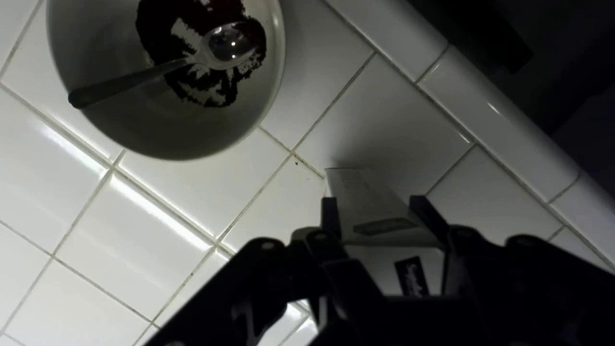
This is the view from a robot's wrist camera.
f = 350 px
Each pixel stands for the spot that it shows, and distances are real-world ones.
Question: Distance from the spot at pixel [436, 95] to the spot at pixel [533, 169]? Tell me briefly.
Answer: About 10.2 cm, straight-line.

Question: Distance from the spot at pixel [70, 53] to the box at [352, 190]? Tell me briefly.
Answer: About 20.0 cm, straight-line.

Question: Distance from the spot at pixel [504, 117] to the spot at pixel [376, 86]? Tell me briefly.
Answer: About 10.3 cm, straight-line.

